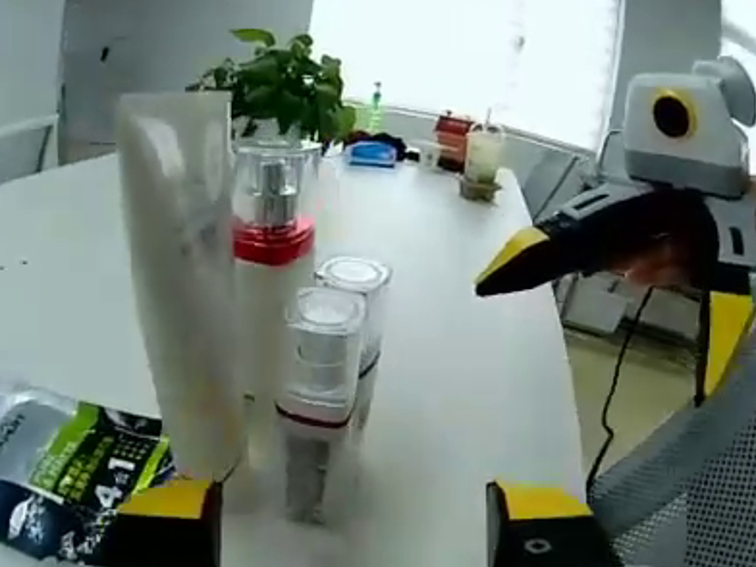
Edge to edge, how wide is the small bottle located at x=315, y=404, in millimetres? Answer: 27 mm
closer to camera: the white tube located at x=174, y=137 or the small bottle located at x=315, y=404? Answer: The white tube
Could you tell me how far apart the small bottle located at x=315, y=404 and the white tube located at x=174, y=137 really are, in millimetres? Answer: 98 mm
